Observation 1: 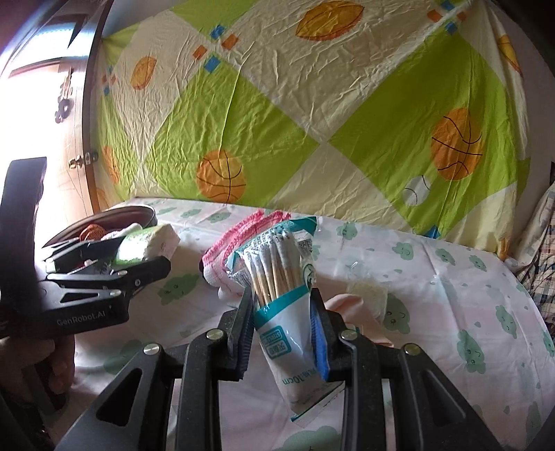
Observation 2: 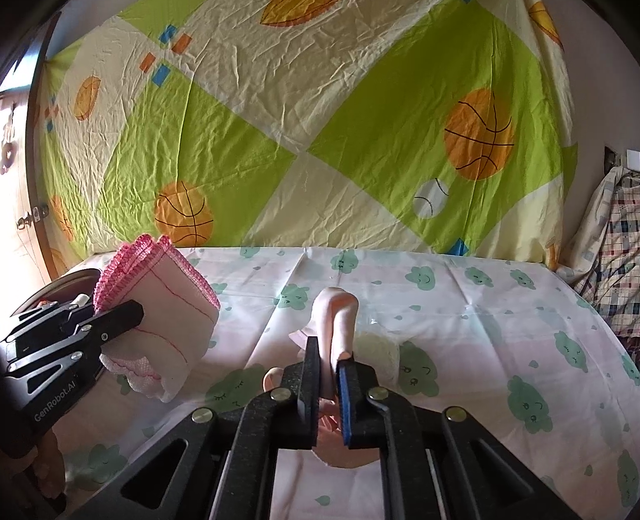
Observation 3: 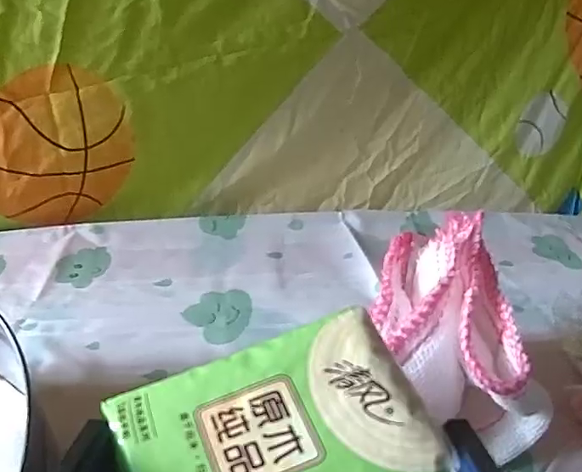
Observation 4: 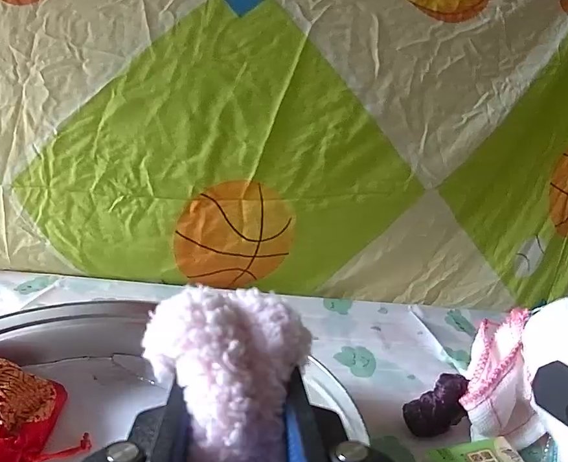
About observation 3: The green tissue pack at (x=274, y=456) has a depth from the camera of 9.5 cm.
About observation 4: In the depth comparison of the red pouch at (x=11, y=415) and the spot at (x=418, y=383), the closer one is the red pouch at (x=11, y=415).
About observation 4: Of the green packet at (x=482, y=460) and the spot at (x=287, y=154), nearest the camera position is the green packet at (x=482, y=460).
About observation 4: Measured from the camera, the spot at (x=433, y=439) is 25.5 cm away.
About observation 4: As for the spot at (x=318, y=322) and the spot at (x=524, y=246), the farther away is the spot at (x=524, y=246).
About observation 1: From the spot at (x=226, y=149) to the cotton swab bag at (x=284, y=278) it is 43.4 cm.
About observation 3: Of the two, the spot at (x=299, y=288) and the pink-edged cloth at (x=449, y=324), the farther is the spot at (x=299, y=288).
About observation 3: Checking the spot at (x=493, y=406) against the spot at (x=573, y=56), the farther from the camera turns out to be the spot at (x=573, y=56).
